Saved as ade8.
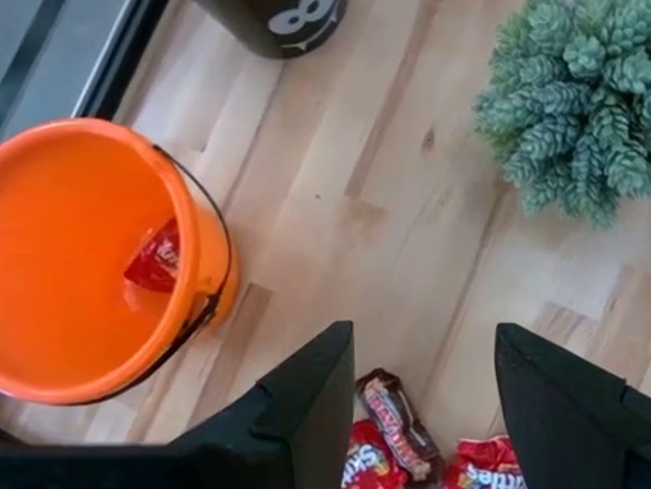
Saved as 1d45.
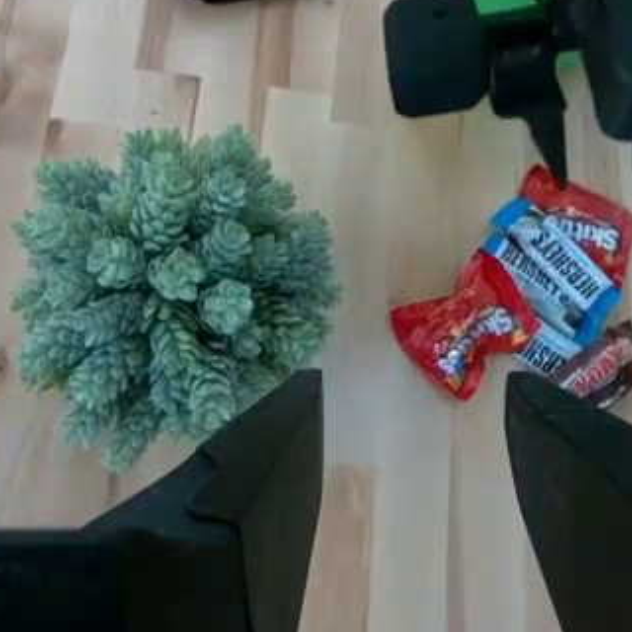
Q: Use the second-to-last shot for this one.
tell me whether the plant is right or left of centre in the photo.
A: right
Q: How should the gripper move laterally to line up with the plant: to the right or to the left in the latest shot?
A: left
